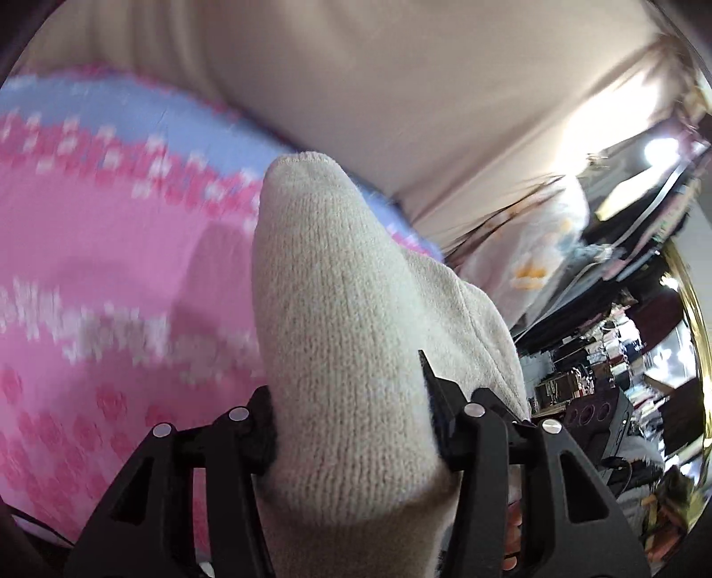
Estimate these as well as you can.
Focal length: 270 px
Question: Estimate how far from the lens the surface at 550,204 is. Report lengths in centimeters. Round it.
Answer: roughly 67 cm

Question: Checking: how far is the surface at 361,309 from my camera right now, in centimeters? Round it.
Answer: roughly 10 cm

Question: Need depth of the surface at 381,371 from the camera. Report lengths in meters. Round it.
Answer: roughly 0.09 m

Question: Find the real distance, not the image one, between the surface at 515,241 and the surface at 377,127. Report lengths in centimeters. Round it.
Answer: roughly 52 cm

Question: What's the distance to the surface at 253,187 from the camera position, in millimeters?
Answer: roughly 444 mm

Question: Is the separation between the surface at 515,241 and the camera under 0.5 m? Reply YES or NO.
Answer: NO

